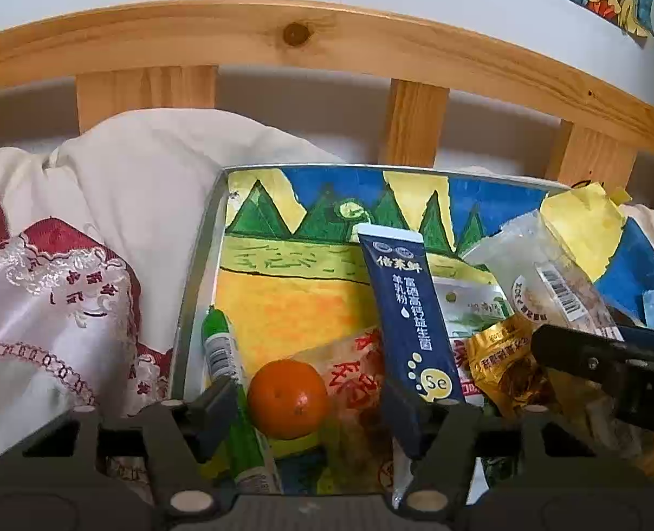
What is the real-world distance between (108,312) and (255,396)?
0.270 ft

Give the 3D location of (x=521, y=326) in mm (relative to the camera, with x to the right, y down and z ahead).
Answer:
(107, 32, 201)

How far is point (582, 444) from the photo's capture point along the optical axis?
7.1cm

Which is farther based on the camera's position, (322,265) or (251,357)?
(322,265)

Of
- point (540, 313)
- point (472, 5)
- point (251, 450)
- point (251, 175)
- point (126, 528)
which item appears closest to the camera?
point (126, 528)

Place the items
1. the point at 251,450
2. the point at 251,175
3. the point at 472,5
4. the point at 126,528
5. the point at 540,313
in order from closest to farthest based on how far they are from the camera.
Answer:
the point at 126,528 → the point at 251,450 → the point at 540,313 → the point at 251,175 → the point at 472,5

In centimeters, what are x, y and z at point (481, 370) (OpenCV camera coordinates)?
(8.0, 5.2, 19.0)

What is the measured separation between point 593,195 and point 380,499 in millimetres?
360

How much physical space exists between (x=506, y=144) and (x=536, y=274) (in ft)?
0.733

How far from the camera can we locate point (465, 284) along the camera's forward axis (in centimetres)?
25.4

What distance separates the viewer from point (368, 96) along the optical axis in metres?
0.308

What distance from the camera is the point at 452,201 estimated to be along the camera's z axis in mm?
307

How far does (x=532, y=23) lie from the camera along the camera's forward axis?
1.074 feet

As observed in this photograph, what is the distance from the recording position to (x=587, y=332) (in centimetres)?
15.6

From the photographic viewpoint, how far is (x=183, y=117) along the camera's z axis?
27.0cm

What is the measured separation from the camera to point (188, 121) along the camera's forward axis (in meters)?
0.271

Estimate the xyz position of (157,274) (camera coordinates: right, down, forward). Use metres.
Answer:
(-0.097, 0.004, 0.216)

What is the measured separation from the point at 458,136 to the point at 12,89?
407mm

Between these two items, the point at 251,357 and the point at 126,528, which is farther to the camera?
the point at 251,357

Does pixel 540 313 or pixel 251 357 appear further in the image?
pixel 251 357

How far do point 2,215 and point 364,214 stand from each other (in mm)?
246

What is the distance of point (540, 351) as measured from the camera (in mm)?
159

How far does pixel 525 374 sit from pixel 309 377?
0.116 m
